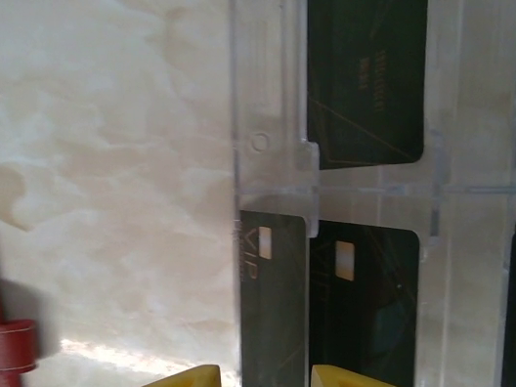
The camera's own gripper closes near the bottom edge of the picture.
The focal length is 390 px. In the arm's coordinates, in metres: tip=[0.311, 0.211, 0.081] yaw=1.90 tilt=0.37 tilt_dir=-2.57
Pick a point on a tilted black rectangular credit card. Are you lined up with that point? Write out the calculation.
Tilted black rectangular credit card: pixel (274, 322)
Going straight down, the gripper lands at: (275, 331)
Error right in the picture ≈ -0.002 m
Error up in the picture ≈ 0.002 m
Picture right, in the arm's axes = (cos(yaw), sin(yaw)) = (cos(1.90), sin(1.90)) = (-0.323, 0.946)
Picture up, in the arm's axes = (-sin(yaw), cos(yaw)) = (-0.946, -0.323)
Move = error right × picture right + error up × picture up = -0.002 × (-0.323, 0.946) + 0.002 × (-0.946, -0.323) = (-0.001, -0.003) m
New position = tip + move = (0.311, 0.211) + (-0.001, -0.003) = (0.310, 0.208) m
Distance to move = √((-0.001)² + (-0.003)²) = 0.003 m
Lined up (within 0.02 m)? 0.003 < 0.02, so yes
